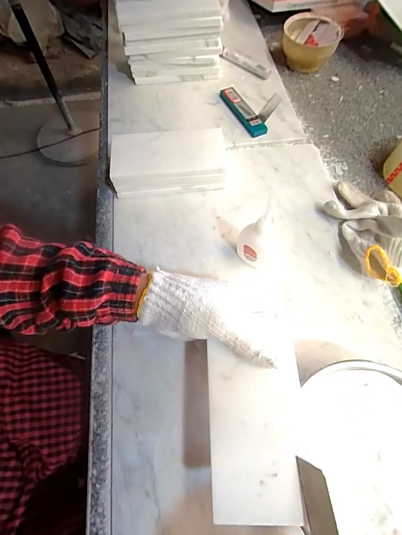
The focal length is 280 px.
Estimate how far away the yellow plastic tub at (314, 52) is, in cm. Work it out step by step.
Edges: (282, 36), (343, 36)
Actual size ≈ 11.0 cm
Apparent size = 343 - 282 = 61 px
Depth = focal length · actual size / apparent size = 280 · 11.0 / 61 = 50.5 cm
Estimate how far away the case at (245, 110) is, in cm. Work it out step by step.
Edges: (225, 88), (262, 135)
Actual size ≈ 9.6 cm
Apparent size = √((262 - 225)² + (135 - 88)²) = 60 px
Depth = focal length · actual size / apparent size = 280 · 9.6 / 60 = 44.8 cm
